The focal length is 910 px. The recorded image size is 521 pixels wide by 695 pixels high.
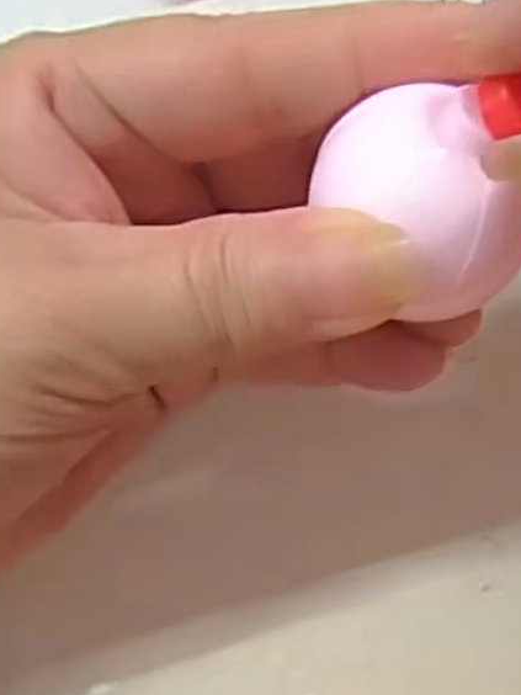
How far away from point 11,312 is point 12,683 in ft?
0.333

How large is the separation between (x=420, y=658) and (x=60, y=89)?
0.134 m

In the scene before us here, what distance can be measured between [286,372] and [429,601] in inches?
2.64

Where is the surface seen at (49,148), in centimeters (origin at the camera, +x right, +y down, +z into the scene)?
(-3.0, -2.8, 13.8)

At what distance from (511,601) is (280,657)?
5.2 cm

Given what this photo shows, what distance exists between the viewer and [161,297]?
129 millimetres

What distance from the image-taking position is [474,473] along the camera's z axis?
196 mm

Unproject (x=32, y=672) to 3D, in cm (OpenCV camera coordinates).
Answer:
(-4.8, 6.9, 19.1)

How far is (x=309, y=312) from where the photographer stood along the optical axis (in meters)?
0.129

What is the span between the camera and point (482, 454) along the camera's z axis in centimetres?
19.6

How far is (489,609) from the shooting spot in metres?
0.193

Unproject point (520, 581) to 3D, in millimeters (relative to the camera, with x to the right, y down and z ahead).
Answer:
(57, 51, 193)

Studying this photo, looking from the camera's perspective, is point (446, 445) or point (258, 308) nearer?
point (258, 308)

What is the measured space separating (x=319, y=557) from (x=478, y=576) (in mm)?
36

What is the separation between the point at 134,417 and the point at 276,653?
62mm

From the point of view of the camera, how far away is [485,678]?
0.631 ft

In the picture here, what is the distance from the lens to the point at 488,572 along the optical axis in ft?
0.635

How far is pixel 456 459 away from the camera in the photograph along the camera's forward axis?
0.196 meters

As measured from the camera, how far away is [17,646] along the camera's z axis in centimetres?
19.1
